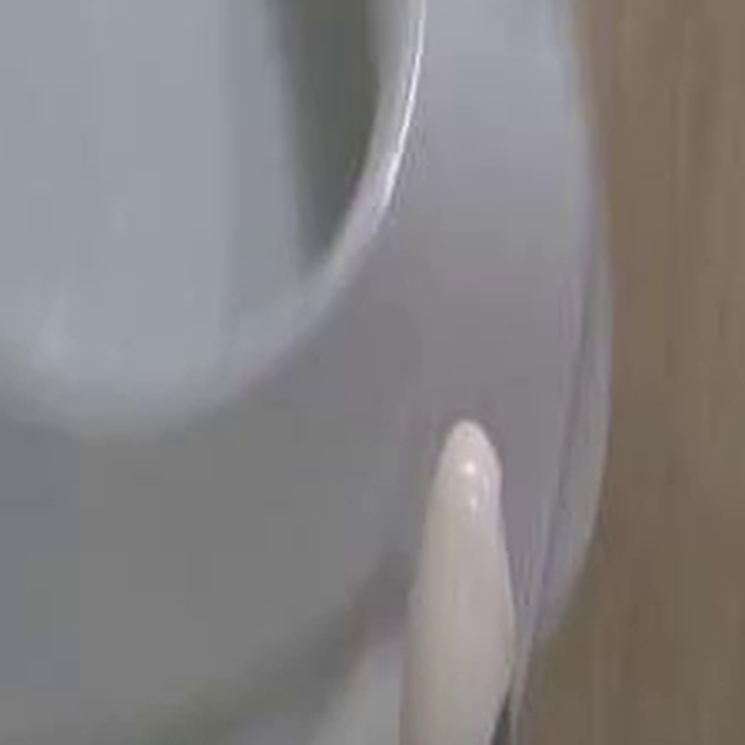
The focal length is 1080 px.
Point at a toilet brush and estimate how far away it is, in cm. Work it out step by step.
Location: (460, 650)
Endpoints: (405, 694), (511, 701)
Span in pixels = √((511 - 405)² + (701 - 694)²) = 106 px
True span ≈ 1.9 cm
Distance = focal length · true span / span in pixels = 1080 · 1.9 / 106 = 19.4 cm
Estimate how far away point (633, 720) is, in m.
0.717
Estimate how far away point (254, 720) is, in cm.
29.7
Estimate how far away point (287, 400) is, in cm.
27.9
